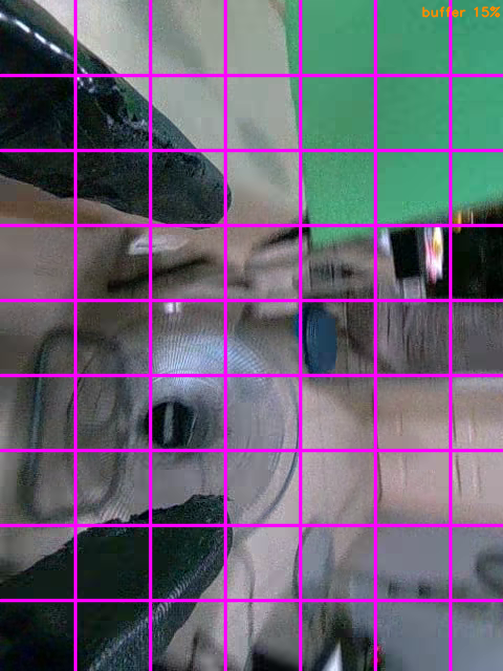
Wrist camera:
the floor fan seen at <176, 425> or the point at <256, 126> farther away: the floor fan seen at <176, 425>
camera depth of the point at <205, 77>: 34.6 centimeters
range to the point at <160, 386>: 73.0 centimeters
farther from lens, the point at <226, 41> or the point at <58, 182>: the point at <226, 41>
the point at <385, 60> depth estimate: 40.7 centimeters
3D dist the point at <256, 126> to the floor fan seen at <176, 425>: 47.4 centimeters
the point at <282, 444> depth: 72.0 centimeters
